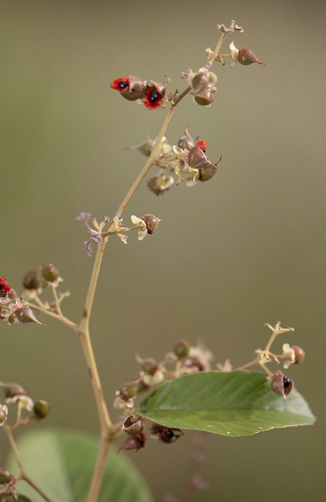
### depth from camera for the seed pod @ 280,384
That's 16.5 cm.

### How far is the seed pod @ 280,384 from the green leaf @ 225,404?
Roughly 2.1 cm.

